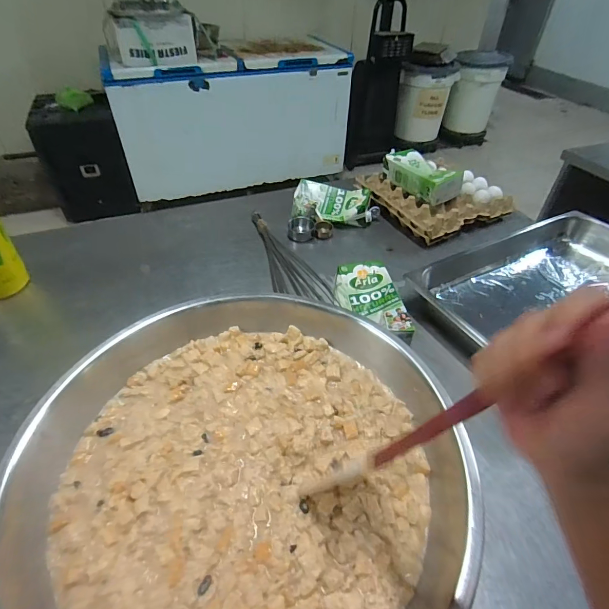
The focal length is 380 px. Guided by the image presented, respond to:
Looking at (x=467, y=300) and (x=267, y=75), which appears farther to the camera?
(x=267, y=75)

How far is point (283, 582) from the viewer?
13.56 inches

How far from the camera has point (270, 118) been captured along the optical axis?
2.26 m

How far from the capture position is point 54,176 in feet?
6.94

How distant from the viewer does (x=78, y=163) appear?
208.5 centimetres

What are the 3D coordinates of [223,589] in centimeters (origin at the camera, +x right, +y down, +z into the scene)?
(-7.2, 25.4, 34.2)

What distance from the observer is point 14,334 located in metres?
0.68

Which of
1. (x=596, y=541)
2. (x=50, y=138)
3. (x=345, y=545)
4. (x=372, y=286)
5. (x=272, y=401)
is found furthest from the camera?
(x=50, y=138)

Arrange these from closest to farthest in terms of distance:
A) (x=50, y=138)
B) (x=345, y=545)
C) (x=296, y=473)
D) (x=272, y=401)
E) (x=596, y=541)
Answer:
(x=596, y=541) < (x=345, y=545) < (x=296, y=473) < (x=272, y=401) < (x=50, y=138)

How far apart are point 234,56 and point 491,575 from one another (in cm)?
234.4

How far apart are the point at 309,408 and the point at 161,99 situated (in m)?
2.09

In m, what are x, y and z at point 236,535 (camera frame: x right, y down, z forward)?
(-0.066, 0.226, 0.374)

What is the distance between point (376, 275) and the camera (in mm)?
721

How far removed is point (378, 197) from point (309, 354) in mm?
547

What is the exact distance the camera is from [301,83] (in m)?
2.18

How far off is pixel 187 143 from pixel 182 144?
0.093 feet

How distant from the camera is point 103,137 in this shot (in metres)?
2.03

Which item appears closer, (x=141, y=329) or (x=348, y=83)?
(x=141, y=329)

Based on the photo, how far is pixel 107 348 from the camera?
1.595ft

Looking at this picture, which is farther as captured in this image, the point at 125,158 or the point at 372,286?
the point at 125,158

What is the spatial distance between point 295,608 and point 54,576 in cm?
21.9

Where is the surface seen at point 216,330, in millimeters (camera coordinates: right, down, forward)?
(-130, 38, 567)

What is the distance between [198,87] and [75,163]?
78.9 centimetres
